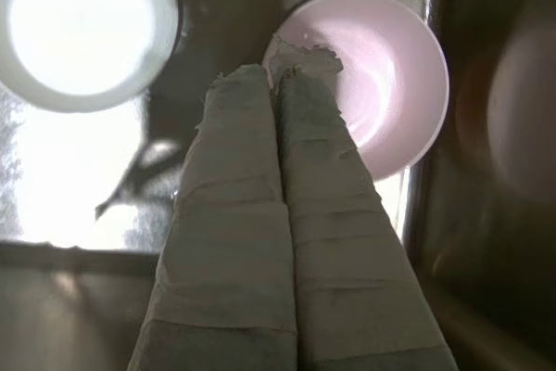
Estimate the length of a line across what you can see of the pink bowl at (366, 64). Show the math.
Actual size ≈ 12.2 cm
Edge pixels: (309, 0), (434, 139)
Apparent size = √((434 - 309)² + (139 - 0)²) = 187 px
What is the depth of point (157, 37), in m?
0.39
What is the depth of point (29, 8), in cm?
38.9
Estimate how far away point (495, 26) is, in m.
0.37
